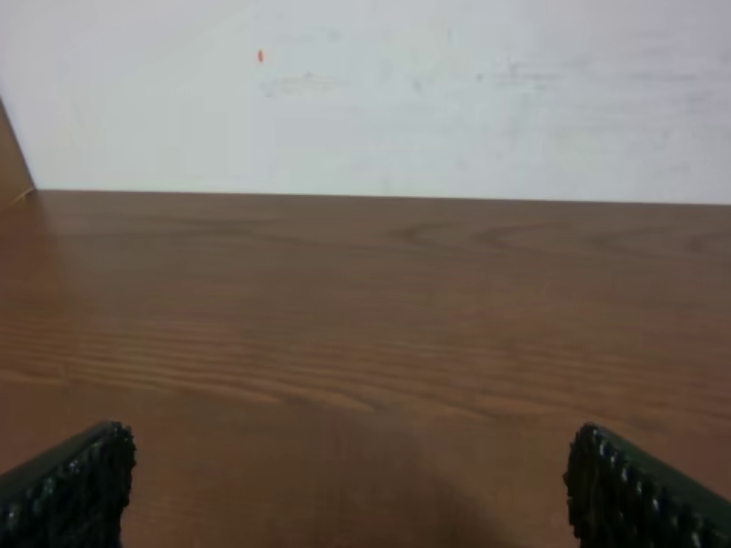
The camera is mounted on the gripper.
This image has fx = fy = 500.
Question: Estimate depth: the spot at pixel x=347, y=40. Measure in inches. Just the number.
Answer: 21.1

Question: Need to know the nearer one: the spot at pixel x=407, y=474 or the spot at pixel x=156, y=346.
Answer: spot at pixel x=407, y=474

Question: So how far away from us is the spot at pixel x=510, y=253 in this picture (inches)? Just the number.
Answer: 19.5

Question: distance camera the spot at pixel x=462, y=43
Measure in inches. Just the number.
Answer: 20.7

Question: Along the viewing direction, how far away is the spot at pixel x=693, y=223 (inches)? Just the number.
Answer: 21.3

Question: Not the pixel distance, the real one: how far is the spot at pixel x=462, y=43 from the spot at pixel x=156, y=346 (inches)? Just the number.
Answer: 16.8

